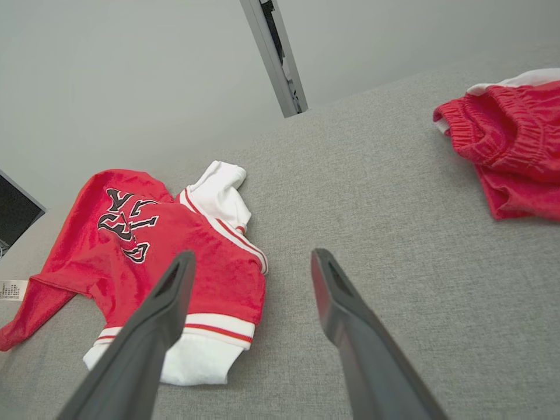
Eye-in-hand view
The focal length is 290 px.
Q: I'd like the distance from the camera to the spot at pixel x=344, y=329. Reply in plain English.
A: The spot at pixel x=344, y=329 is at a depth of 3.0 inches.
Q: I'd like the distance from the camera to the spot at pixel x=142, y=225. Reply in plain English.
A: The spot at pixel x=142, y=225 is at a depth of 11.5 inches.
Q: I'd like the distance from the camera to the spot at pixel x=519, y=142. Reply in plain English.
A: The spot at pixel x=519, y=142 is at a depth of 7.4 inches.
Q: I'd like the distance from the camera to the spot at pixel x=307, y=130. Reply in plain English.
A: The spot at pixel x=307, y=130 is at a depth of 15.5 inches.
